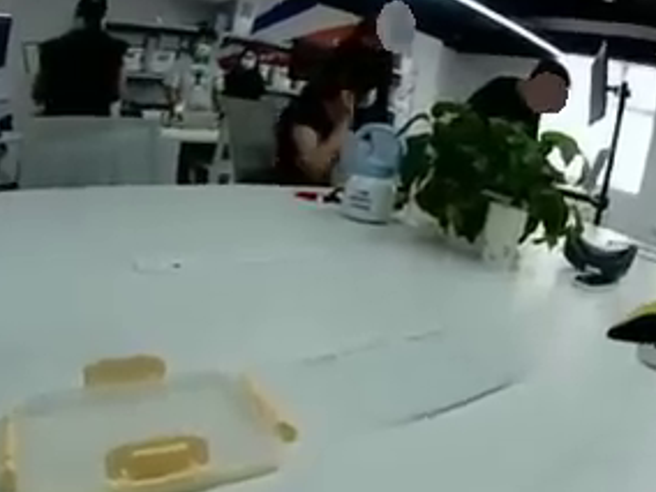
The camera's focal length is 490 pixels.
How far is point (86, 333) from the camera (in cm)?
38.9
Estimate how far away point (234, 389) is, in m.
0.35
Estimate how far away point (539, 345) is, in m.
0.57
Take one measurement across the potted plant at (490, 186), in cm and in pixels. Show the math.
Real size ≈ 32.7 cm
Endpoints: (403, 161), (572, 210)
Size in pixels = sqrt((572 - 403)^2 + (210 - 161)^2) = 176 px
